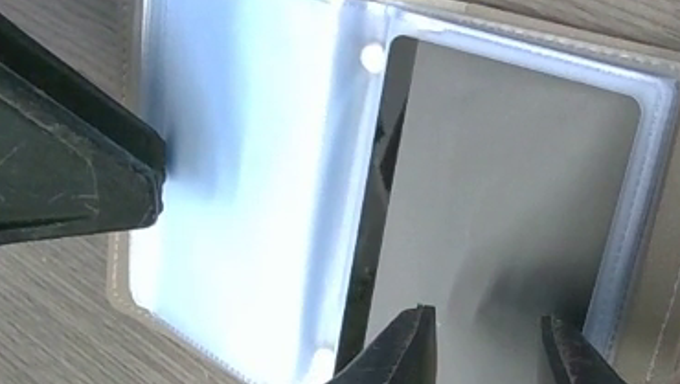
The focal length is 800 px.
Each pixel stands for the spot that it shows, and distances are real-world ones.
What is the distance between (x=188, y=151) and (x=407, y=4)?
71 mm

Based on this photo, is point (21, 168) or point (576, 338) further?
point (21, 168)

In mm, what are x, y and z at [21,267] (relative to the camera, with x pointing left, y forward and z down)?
(100, 277, 25)

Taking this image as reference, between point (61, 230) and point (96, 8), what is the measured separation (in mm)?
78

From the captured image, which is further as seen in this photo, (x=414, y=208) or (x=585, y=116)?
(x=414, y=208)

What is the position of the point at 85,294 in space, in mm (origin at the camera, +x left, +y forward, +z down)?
(75, 258, 32)

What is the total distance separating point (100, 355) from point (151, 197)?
0.301 feet

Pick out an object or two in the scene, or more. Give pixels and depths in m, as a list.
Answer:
- grey card (502,204): 0.152 m

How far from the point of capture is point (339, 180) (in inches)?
7.00

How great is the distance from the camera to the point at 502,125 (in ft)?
0.49

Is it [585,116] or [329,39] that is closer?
[585,116]

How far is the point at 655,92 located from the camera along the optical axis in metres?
0.13

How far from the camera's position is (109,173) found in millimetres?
182

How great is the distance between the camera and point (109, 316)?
0.826ft

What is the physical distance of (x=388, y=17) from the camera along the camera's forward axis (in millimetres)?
166

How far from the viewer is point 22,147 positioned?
17.7 cm

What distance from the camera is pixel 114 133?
19.9 centimetres

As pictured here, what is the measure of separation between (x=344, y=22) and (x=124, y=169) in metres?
0.06
